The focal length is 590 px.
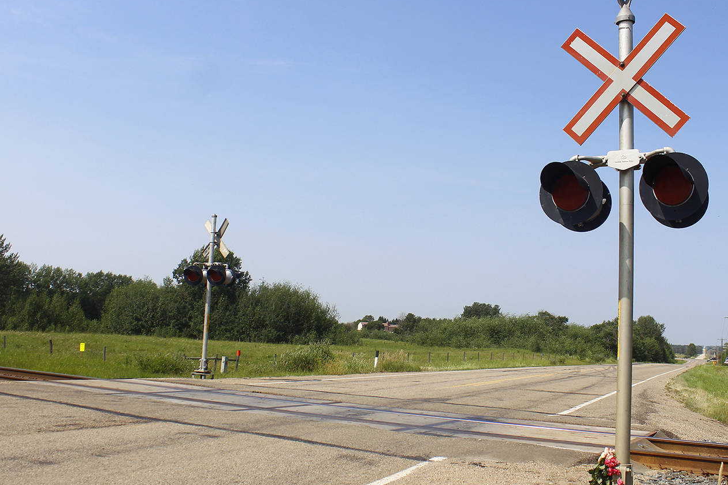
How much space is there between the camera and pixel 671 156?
4430mm

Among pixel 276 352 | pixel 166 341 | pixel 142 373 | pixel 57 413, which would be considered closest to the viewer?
pixel 57 413

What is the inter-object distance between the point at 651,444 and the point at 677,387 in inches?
924

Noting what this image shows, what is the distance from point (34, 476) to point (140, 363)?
15931 millimetres

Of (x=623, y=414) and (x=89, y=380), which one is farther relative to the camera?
(x=89, y=380)

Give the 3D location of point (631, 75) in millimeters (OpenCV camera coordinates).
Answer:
(2190, -1360, 4811)

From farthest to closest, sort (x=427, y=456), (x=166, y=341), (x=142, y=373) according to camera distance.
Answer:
(x=166, y=341) > (x=142, y=373) > (x=427, y=456)

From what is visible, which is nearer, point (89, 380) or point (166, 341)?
point (89, 380)

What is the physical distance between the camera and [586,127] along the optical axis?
4.94m

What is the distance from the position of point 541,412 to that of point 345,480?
8.53 metres

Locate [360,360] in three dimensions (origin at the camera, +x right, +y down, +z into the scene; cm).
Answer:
(-18, 585, 2890)

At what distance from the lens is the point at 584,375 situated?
3539cm

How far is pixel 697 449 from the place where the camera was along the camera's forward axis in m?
8.01

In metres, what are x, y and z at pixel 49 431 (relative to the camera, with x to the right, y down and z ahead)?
(-3.83, 2.30, 7.13)

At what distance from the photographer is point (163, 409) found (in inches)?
380

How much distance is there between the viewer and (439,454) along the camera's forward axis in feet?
23.9

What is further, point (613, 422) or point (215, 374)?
point (215, 374)

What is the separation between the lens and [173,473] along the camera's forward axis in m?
5.53

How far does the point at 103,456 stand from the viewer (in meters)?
6.04

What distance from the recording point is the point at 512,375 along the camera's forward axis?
30.9 metres

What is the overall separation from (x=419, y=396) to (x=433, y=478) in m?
9.21

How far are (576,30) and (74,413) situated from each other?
26.7ft

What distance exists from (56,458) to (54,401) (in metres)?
4.18
